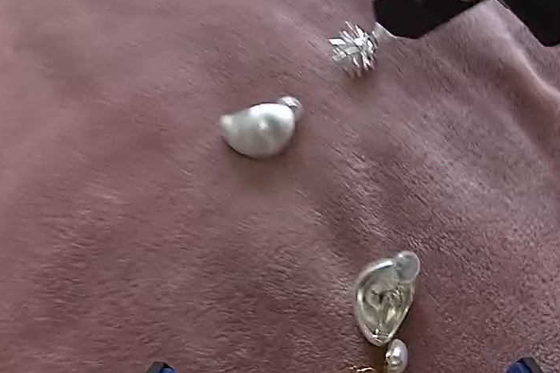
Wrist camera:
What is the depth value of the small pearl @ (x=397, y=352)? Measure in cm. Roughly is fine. 14 centimetres
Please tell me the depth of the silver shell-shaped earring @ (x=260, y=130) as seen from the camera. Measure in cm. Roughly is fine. 16 centimetres
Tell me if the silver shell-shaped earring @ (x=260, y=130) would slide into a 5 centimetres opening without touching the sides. Yes
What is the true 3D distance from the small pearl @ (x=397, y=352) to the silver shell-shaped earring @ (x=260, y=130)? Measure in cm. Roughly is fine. 8 centimetres
